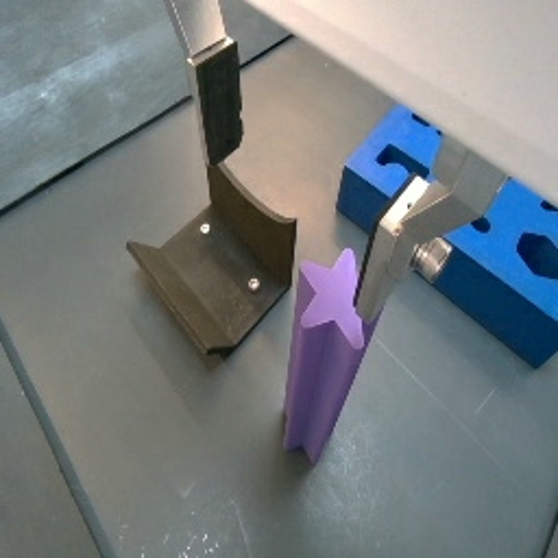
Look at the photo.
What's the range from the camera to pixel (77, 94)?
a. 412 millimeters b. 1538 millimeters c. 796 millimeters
a

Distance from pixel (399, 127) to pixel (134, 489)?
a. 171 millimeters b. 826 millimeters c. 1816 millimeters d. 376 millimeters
d

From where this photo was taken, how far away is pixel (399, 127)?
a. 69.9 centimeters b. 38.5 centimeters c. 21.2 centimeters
b

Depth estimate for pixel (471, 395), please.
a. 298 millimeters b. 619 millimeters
a

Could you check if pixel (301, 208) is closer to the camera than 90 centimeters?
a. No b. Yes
b

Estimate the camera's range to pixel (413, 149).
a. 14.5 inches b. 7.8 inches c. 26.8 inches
a

